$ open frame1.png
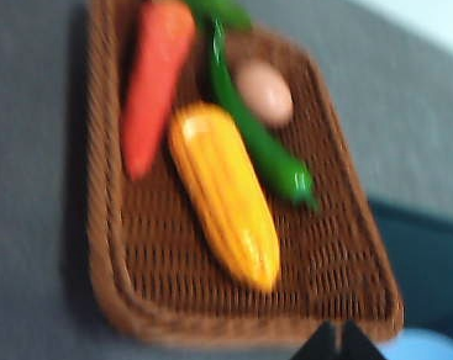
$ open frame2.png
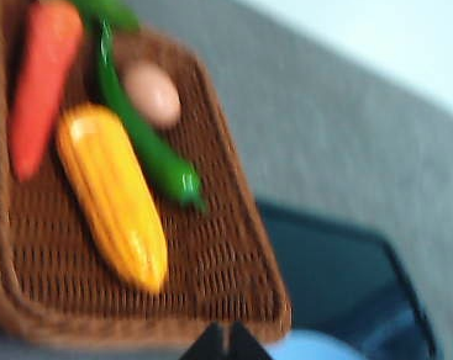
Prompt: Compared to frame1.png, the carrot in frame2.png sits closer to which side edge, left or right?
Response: left

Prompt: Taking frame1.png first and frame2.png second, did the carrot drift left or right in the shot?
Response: left

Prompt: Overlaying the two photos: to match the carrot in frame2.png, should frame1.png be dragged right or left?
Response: left

